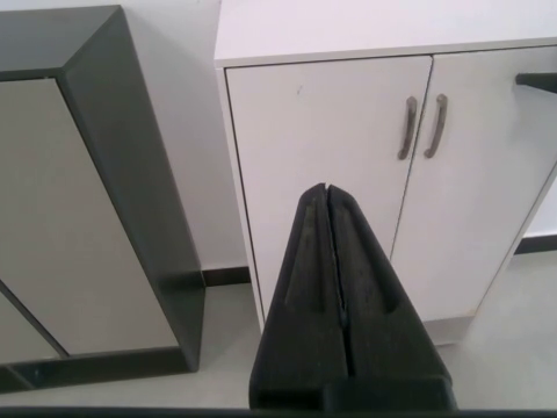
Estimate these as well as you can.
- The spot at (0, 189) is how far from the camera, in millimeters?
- 554mm.
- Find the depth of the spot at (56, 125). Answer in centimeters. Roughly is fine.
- 50cm.
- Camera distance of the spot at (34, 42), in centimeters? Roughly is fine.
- 53cm.
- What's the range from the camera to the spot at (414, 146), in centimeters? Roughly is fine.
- 54cm.
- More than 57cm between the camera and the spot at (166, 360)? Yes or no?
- Yes.
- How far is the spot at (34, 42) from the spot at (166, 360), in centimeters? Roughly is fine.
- 70cm.
